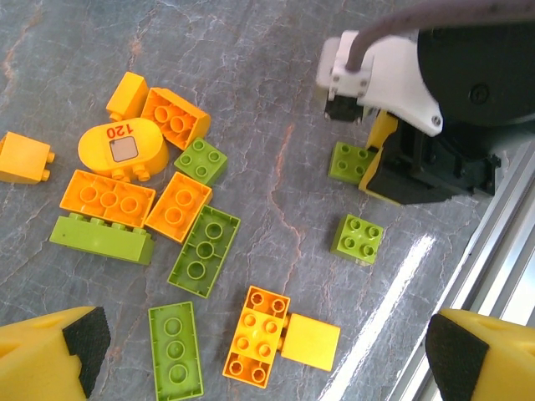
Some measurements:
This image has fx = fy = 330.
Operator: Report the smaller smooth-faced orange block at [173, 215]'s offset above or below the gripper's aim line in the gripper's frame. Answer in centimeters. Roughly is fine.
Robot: Down 5cm.
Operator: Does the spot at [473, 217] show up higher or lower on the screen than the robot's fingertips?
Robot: Higher.
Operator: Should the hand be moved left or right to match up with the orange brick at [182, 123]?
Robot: Left.
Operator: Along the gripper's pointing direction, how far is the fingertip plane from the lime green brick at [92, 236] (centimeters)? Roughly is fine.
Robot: Approx. 13cm.
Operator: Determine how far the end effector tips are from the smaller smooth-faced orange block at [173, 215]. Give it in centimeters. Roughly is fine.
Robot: Approx. 18cm.
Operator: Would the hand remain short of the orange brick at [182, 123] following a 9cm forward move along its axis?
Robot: Yes.
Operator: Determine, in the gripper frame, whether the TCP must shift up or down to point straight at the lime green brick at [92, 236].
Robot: Down.
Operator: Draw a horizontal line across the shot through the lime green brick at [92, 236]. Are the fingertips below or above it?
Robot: Below.
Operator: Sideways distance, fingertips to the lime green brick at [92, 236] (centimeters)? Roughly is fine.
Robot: Left 12cm.
